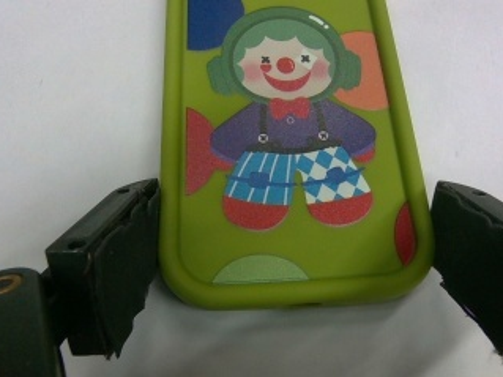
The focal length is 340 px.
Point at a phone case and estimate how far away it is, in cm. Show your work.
Position in the image: (297, 227)
Edges: (163, 154), (417, 154)
Apparent size = 417 − 163 = 254 px
Actual size ≈ 6.9 cm
Distance = focal length × actual size / apparent size = 340 × 6.9 / 254 = 9.2 cm
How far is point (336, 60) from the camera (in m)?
0.102
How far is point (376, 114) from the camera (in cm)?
9.8
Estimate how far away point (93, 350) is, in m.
0.064
